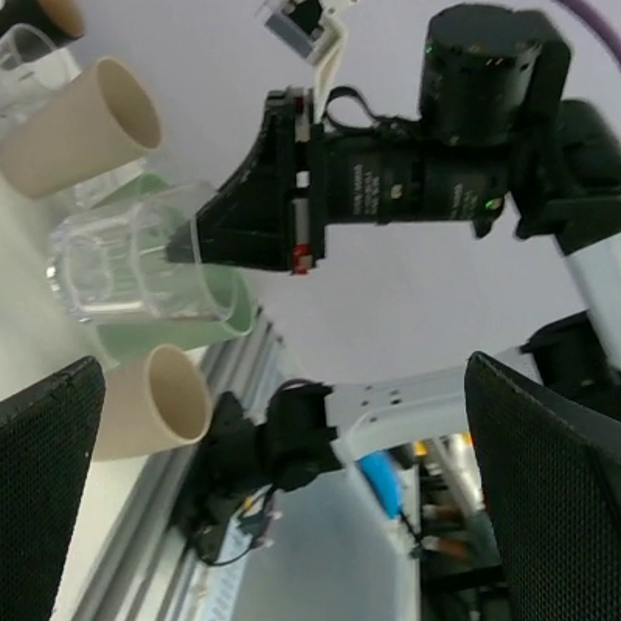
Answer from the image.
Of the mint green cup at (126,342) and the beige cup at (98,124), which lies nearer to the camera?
The beige cup.
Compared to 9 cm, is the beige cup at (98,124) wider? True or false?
False.
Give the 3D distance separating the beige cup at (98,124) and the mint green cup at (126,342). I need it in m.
Around 0.194 m.
